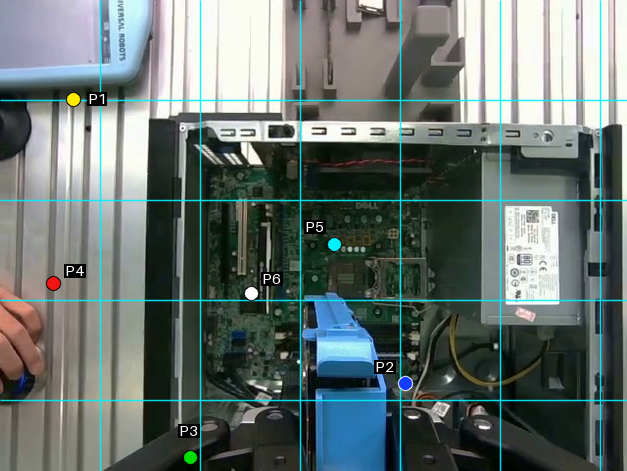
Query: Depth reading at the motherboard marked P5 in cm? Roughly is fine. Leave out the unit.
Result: 44
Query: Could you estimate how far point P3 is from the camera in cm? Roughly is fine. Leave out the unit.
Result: 9
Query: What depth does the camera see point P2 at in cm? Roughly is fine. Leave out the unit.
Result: 44
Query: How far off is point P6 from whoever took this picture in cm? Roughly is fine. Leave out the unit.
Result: 44
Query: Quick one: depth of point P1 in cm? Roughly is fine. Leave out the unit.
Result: 47
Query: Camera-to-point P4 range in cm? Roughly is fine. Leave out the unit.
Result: 46
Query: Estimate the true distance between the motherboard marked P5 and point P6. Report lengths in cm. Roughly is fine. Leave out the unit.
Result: 11
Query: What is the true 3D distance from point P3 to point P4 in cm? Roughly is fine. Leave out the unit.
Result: 46
